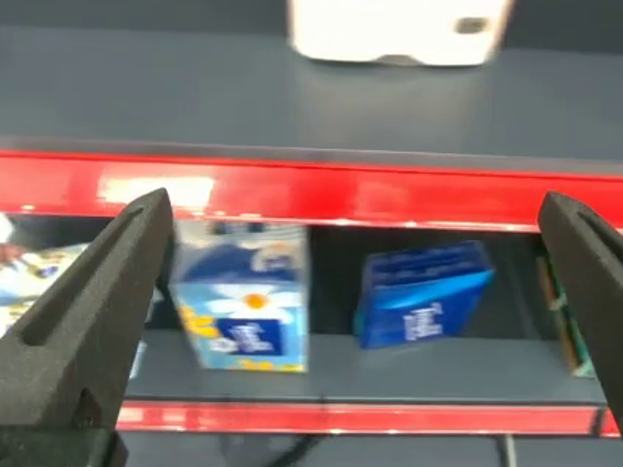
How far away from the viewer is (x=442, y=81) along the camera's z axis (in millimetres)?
362

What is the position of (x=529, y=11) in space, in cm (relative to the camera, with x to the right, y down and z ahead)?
(20.0, -20.4, 43.5)

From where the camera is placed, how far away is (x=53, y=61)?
0.373m

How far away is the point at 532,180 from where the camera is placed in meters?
0.300

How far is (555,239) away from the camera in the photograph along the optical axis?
0.121 meters

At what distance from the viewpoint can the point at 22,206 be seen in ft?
1.023

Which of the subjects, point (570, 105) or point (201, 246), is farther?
point (201, 246)

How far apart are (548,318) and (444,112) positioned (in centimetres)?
51.3

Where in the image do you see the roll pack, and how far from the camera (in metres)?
(399, 11), 0.338 metres

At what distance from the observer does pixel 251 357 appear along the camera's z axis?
62.8 centimetres

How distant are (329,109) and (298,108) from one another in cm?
2.2

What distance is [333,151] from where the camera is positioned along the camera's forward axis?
30.8 centimetres

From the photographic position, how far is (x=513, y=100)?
0.348 meters

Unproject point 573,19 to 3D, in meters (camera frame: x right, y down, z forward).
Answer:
(0.237, -0.193, 0.428)

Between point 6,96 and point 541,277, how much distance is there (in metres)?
0.735

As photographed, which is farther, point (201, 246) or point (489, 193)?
point (201, 246)

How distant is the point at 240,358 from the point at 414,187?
1.352 feet

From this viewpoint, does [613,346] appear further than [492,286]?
No
